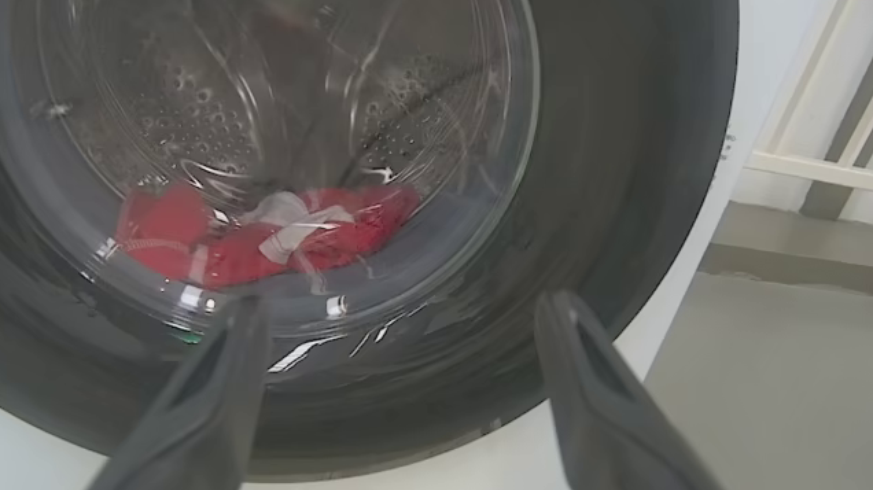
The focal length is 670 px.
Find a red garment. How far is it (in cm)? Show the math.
Location: (166, 236)
Edge pixels: (118, 234), (389, 237)
Apparent size = sqrt((389 - 118)**2 + (237 - 234)**2) = 271 px
Real size ~ 18.5 cm
Distance = focal length * real size / apparent size = 670 * 18.5 / 271 = 45.7 cm
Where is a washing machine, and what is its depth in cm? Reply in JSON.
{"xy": [185, 14], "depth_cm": 41.7}
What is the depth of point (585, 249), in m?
0.388
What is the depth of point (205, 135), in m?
0.471
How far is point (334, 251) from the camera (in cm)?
49.3
